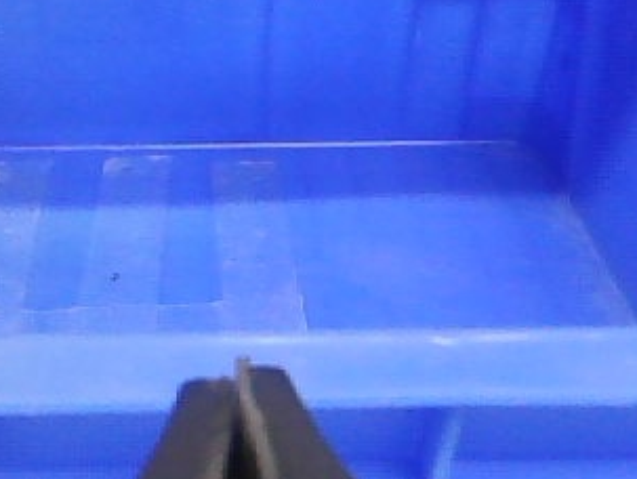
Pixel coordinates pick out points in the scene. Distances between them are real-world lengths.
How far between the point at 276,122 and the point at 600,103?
13.9cm

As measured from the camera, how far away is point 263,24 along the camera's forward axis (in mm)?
436

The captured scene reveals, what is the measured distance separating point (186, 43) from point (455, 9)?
0.117 metres

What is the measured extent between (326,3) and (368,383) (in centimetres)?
31.2

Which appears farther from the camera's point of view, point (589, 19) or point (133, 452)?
point (589, 19)

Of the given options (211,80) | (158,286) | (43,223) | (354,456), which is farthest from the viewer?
(211,80)

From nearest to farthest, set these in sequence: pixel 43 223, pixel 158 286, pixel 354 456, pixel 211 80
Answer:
pixel 354 456 → pixel 158 286 → pixel 43 223 → pixel 211 80

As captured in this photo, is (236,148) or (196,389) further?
(236,148)

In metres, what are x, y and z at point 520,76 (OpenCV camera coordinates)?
(0.090, -0.073, 0.467)

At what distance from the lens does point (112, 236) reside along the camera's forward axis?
415mm

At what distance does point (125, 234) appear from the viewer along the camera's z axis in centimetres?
41.7

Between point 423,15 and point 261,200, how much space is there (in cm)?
10.6

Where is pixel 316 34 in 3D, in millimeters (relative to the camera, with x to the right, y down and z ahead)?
(-1, -89, 442)

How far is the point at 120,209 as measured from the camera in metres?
0.429

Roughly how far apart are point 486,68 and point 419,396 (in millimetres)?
336

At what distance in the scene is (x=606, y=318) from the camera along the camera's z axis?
15.50 inches

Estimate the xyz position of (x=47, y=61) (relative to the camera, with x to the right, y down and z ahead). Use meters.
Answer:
(-0.117, -0.077, 0.435)

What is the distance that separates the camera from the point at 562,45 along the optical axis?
0.447 metres

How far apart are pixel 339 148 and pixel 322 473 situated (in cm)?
38.9

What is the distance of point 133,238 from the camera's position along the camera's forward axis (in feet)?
1.360

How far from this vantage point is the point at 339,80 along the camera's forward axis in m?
0.457

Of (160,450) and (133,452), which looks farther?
(133,452)

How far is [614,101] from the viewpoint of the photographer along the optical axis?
0.408 m
